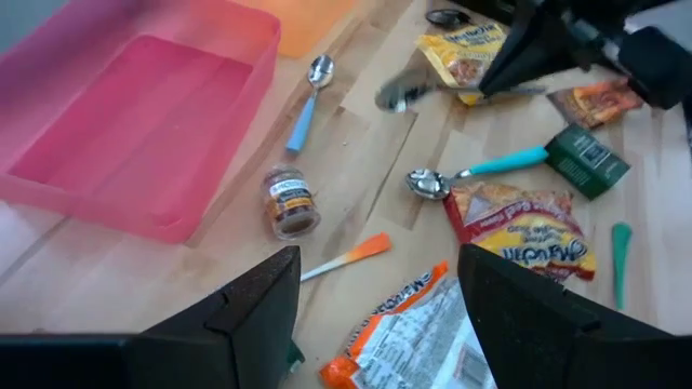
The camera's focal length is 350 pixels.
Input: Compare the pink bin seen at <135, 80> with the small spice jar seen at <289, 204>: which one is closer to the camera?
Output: the small spice jar
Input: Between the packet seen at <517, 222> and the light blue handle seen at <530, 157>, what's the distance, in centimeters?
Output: 12.4cm
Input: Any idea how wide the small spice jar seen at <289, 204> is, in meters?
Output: 0.039m
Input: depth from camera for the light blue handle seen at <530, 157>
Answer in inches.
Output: 15.9in
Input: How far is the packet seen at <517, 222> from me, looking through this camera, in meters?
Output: 0.317m
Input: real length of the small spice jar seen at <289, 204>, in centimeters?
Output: 6.5cm
